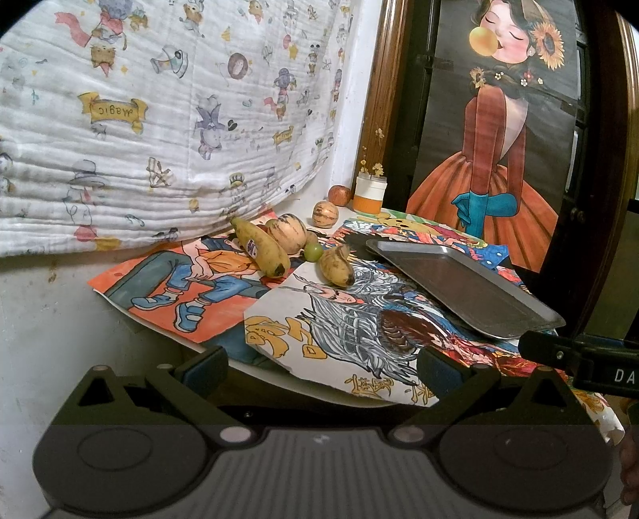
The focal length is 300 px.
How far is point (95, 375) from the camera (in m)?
0.071
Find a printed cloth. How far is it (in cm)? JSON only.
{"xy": [159, 111], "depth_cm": 21.1}
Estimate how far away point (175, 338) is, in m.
0.196
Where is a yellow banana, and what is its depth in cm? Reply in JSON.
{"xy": [262, 249], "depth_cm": 32.8}
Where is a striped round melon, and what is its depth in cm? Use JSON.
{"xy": [288, 237], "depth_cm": 36.5}
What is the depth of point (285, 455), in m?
0.052
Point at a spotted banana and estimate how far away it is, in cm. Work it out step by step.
Location: (335, 266)
Edges: (320, 271), (351, 265)
Size in pixels = √((351 − 320)² + (271 − 265)²) = 32 px
Actual size ≈ 3.5 cm
Depth = focal length × actual size ÷ size in pixels = 300 × 3.5 ÷ 32 = 32.8 cm
